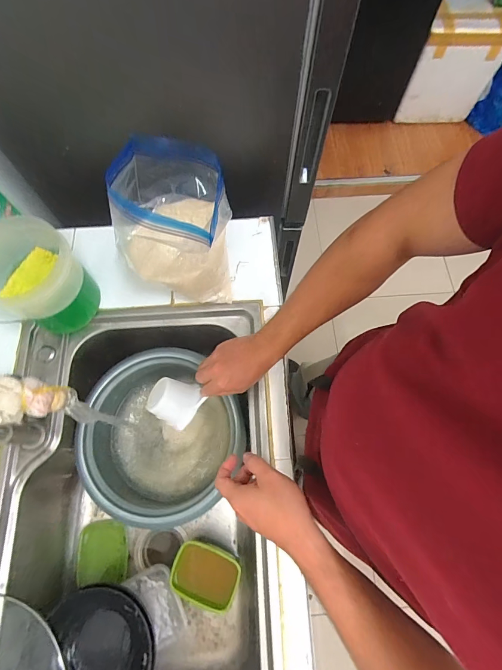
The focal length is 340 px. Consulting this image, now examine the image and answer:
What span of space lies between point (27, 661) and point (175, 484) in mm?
291

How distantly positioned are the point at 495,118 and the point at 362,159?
67.8 cm

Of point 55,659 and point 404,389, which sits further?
point 55,659

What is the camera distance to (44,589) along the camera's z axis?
0.628 m

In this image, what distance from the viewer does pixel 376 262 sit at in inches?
14.57

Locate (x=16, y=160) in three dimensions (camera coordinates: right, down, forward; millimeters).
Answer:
(-470, -350, 676)

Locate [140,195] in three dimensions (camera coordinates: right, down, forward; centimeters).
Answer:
(-17.8, -22.4, 54.1)

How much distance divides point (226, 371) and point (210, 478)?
27.6 cm

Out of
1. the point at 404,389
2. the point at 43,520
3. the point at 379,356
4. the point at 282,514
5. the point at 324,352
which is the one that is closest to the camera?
the point at 404,389

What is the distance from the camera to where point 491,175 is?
0.867 feet

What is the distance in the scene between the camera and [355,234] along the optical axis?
1.216ft

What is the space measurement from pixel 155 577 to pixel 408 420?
591 millimetres

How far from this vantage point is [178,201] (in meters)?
0.562

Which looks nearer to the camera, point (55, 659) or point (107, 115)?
point (55, 659)

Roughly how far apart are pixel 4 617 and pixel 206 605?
298 mm

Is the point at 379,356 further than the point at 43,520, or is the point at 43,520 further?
the point at 43,520

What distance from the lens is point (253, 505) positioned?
0.382m

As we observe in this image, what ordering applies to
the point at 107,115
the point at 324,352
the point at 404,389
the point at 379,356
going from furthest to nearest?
1. the point at 324,352
2. the point at 107,115
3. the point at 379,356
4. the point at 404,389

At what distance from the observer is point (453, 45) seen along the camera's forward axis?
58.91 inches

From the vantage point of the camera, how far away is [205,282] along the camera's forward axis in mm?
564

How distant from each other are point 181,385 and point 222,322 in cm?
13.5

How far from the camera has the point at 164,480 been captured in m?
0.656

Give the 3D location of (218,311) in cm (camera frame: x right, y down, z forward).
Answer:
(-5.9, -4.3, 61.0)
